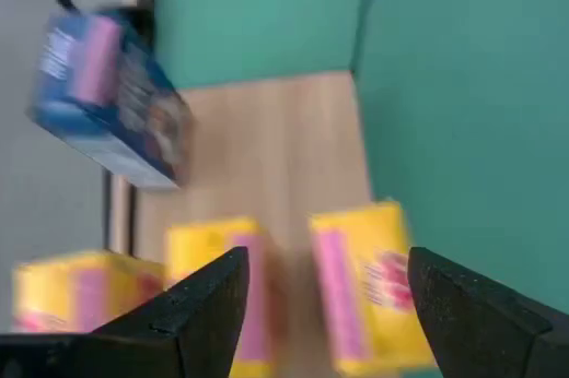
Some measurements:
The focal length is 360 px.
**Question:** How far must the arm move sideways so the gripper is aligned with the yellow boxes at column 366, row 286? Measure in millimeters.
**Answer:** 19 to the right

**Question:** Report the distance the yellow boxes lies ahead of the fingertips along the gripper's heading. Measure in millimeters.
**Answer:** 31

